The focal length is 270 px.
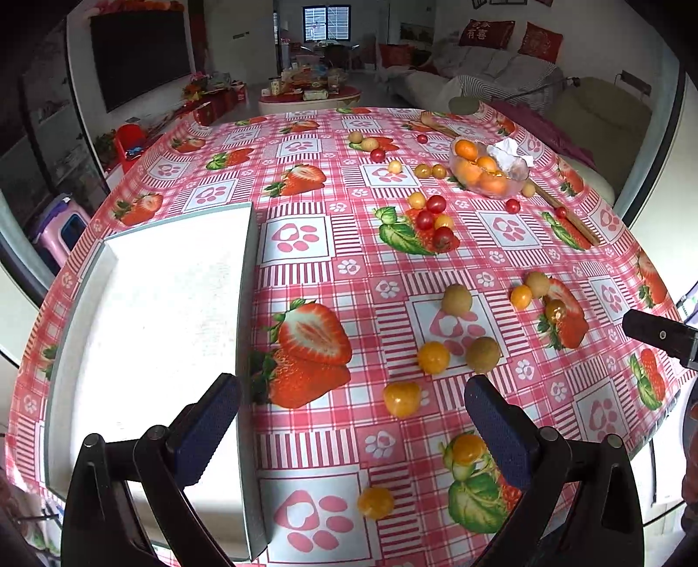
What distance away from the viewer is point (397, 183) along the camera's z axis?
1.084 feet

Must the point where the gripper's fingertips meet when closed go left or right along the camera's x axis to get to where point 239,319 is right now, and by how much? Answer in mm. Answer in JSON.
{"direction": "left", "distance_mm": 73}

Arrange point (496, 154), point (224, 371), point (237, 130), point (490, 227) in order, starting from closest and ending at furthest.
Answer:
point (224, 371) < point (490, 227) < point (496, 154) < point (237, 130)

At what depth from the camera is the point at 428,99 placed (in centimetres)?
148.1

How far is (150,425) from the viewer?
5.59 inches

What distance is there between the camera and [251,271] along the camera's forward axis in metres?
0.217

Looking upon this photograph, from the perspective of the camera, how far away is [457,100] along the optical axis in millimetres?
1078

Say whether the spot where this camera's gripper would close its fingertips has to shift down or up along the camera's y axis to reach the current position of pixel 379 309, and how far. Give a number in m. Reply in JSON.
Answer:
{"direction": "up", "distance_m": 0.026}

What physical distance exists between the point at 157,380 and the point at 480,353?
0.798 ft

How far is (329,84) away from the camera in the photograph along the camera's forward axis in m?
1.462

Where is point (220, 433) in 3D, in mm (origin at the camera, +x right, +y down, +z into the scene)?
(-49, 50, 82)

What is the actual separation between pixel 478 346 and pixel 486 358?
0.011m

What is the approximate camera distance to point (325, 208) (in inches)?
11.50

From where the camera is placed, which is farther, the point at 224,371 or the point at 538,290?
the point at 538,290

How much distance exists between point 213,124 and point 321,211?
3.175 metres

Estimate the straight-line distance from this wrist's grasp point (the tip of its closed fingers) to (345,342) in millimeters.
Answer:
66

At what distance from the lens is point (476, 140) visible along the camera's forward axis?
1.554ft

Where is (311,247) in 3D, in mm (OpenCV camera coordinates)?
(-39, -49, 253)

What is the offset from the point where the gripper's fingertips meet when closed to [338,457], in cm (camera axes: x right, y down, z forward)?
(-0.8, 6.5, 1.7)

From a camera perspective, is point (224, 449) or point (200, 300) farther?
point (200, 300)

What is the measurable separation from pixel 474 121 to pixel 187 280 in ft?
2.440

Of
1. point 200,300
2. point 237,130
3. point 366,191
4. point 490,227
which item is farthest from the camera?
point 237,130

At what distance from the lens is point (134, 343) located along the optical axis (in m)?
0.180

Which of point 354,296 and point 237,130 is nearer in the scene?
point 354,296

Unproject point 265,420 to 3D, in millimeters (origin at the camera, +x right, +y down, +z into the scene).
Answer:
(-58, 81, 159)

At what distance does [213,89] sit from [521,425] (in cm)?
402.3

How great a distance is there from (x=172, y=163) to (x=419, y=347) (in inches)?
20.96
